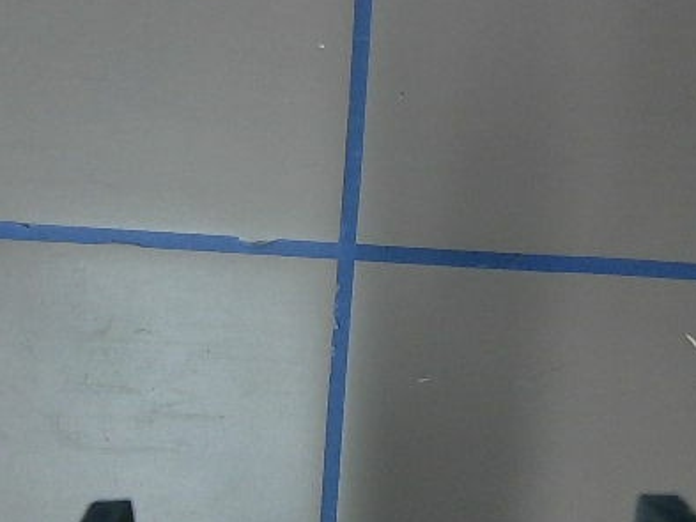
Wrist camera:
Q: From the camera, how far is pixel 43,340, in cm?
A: The depth is 48.7 cm.
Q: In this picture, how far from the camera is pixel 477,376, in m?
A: Estimated at 0.489 m.
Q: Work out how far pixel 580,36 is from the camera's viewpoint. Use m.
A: Close to 0.477 m.
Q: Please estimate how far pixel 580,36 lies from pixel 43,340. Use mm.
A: Around 356 mm, point to point.
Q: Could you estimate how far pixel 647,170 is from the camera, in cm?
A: 48.2 cm or so.
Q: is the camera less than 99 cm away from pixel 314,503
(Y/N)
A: Y
